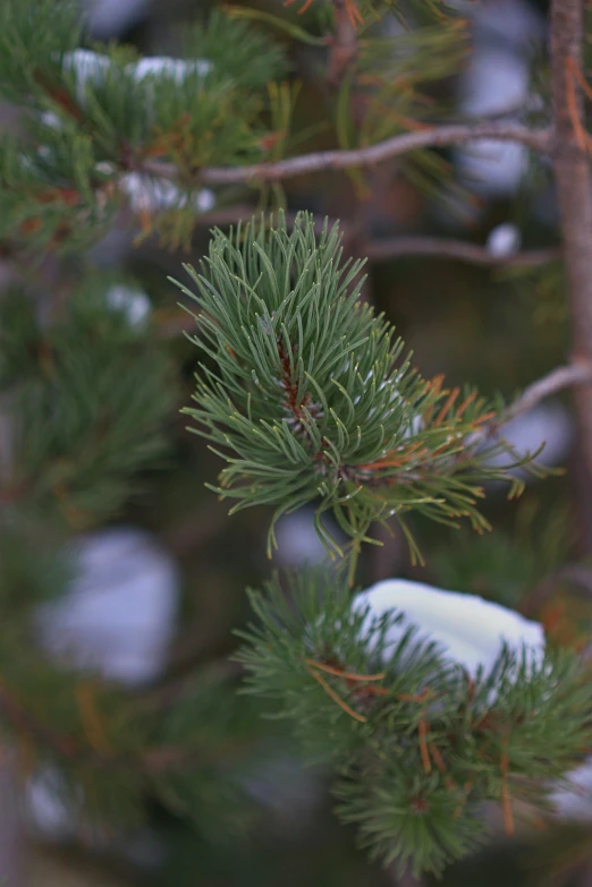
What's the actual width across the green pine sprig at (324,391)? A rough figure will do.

approximately 4 in

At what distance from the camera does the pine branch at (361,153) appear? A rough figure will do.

approximately 25 in

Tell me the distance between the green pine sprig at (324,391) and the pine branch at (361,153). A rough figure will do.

approximately 8 in

